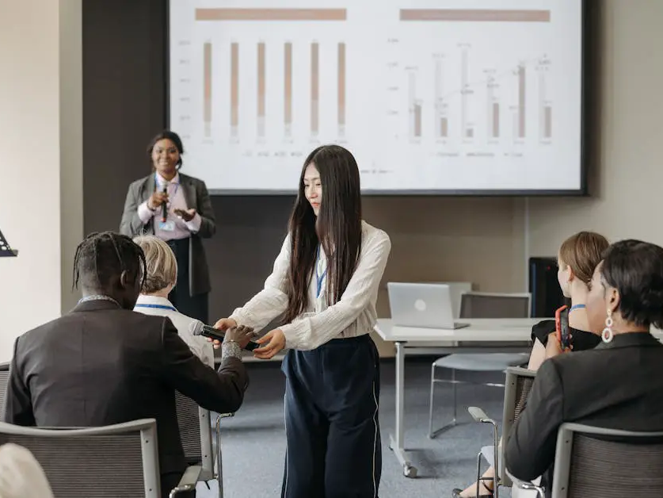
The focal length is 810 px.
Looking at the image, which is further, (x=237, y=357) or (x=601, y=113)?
(x=601, y=113)

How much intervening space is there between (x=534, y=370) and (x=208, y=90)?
12.8ft

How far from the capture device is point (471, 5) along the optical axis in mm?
5743

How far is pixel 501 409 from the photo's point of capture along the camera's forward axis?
16.9ft

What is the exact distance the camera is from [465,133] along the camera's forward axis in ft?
19.0

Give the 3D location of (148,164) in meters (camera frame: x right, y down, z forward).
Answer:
(-1.41, -0.65, 6.20)

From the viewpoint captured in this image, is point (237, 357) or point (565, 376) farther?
point (237, 357)

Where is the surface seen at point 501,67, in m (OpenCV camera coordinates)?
(1.21, -1.29, 5.79)

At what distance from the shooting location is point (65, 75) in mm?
4822

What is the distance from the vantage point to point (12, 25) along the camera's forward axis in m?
4.64

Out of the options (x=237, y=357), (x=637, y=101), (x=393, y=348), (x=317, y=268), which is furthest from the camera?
(x=393, y=348)

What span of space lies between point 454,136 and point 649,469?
14.0 feet

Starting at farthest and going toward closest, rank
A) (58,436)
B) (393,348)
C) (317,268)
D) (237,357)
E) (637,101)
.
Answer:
1. (393,348)
2. (637,101)
3. (317,268)
4. (237,357)
5. (58,436)

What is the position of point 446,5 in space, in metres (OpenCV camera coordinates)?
(0.81, -1.72, 5.74)

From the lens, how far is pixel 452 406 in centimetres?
528

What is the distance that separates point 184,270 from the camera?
4851 millimetres

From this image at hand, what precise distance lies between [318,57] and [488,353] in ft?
7.76

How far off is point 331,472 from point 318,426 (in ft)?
0.48

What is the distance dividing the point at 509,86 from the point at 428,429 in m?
2.56

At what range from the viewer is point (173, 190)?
4807 mm

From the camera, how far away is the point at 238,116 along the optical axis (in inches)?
224

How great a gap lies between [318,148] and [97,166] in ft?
13.2

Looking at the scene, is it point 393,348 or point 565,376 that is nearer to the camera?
point 565,376
